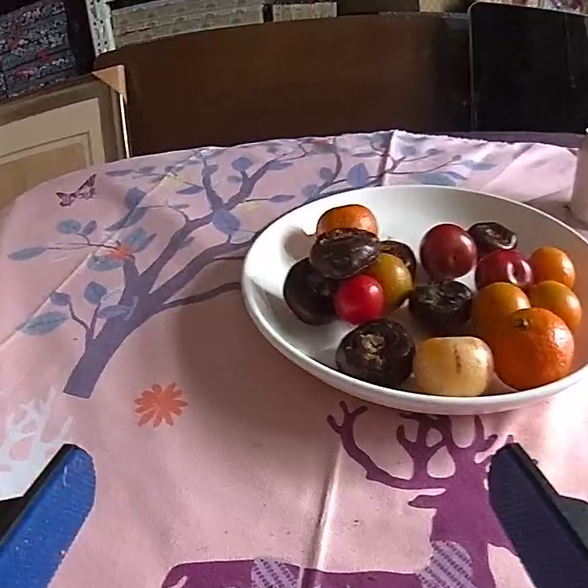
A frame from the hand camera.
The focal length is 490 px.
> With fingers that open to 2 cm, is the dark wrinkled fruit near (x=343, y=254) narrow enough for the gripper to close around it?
No
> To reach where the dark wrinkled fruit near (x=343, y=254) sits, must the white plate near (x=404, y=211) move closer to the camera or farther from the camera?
Closer
